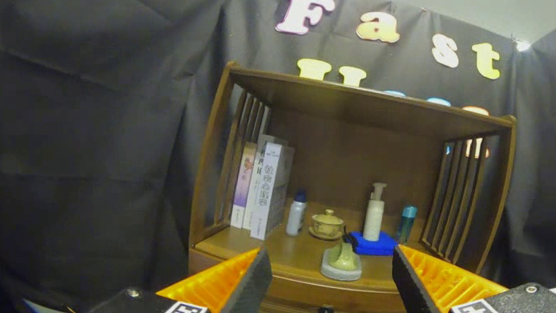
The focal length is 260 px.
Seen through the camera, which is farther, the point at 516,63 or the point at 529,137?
the point at 516,63

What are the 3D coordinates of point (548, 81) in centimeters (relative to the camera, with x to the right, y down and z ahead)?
(137.0, -42.9, 74.7)

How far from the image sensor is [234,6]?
51.65 inches

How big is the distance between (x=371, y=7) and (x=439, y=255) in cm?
153.0

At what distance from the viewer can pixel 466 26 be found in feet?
3.69

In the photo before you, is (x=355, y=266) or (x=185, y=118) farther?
(x=185, y=118)

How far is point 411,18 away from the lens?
1202 mm

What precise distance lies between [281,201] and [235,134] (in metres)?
0.24

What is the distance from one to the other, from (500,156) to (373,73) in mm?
960

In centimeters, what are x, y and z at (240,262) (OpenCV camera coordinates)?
(-2.4, 6.8, 13.7)

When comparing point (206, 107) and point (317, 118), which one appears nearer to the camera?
point (317, 118)

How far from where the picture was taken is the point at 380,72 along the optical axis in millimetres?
1178

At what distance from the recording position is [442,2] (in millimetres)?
1302

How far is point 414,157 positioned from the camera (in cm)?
70.5

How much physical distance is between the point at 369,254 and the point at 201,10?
1464 mm

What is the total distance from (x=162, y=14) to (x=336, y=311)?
52.49 inches

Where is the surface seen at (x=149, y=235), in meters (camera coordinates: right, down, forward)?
(-0.566, 0.386, 0.985)

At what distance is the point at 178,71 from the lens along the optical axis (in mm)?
1103

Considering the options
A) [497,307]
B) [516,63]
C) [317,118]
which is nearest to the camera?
[497,307]

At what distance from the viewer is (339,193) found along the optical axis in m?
0.75

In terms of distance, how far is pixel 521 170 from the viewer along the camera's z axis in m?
0.87

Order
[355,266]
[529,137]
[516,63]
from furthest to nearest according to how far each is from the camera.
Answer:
[516,63]
[529,137]
[355,266]

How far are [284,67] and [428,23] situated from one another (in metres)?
0.92
